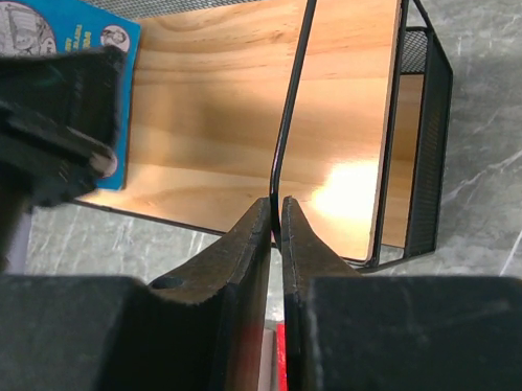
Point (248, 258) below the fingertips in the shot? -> Yes.
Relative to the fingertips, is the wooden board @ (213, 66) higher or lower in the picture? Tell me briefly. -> The wooden board @ (213, 66) is higher in the picture.
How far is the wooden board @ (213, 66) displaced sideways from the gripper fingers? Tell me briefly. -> Should be 0.048 m left.
